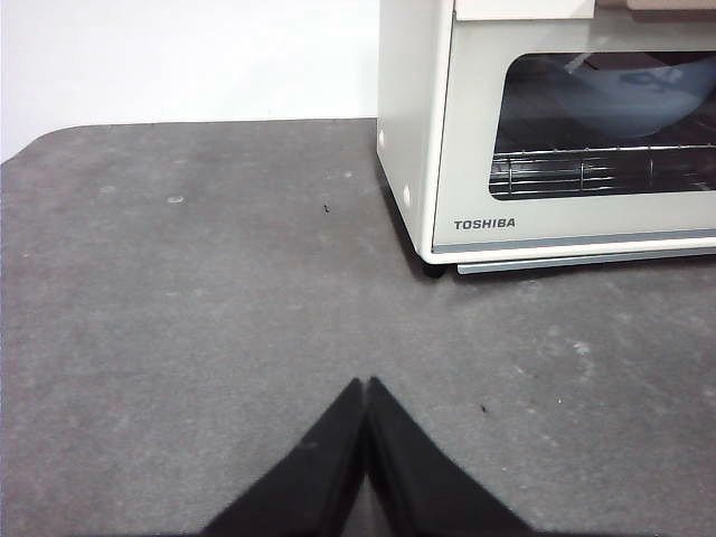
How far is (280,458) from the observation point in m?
0.251

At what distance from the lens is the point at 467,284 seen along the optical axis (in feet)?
1.237

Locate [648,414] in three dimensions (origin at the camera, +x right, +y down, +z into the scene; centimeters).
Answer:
(15.2, 7.8, 27.5)

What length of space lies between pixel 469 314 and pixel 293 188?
256 mm

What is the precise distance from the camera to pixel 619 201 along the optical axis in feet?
1.136

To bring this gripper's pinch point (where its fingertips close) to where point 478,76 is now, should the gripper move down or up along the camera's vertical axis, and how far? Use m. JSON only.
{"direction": "up", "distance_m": 0.137}

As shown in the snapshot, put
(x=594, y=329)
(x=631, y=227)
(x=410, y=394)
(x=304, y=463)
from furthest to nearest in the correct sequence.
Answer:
(x=631, y=227) → (x=594, y=329) → (x=410, y=394) → (x=304, y=463)

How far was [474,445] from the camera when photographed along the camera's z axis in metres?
0.258

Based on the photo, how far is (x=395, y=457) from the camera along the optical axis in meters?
0.082

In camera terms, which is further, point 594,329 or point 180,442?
point 594,329

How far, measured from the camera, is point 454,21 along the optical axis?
0.875 ft

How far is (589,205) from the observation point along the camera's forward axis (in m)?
0.345

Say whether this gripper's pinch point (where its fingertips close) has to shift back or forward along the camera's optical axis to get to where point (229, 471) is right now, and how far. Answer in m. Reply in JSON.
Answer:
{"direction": "forward", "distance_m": 0.122}

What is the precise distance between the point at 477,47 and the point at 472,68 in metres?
0.011

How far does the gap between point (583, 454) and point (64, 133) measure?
0.700 meters

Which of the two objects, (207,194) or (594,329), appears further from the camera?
(207,194)

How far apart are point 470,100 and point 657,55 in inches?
4.35

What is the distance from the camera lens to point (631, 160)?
1.087ft

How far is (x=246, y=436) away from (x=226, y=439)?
0.010 meters

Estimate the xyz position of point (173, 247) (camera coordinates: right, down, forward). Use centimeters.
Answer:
(-15.9, -1.8, 42.0)

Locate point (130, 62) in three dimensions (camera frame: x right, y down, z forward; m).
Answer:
(-0.300, -0.264, 0.650)

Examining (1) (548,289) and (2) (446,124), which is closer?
(2) (446,124)

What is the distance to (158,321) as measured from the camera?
0.339 m

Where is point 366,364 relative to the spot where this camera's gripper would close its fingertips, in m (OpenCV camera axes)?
(-0.001, 0.028, 0.183)

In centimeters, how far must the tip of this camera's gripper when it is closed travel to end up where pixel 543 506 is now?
15.4

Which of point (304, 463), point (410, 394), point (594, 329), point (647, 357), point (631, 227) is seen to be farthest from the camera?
point (631, 227)

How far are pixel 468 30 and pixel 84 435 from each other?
0.290 m
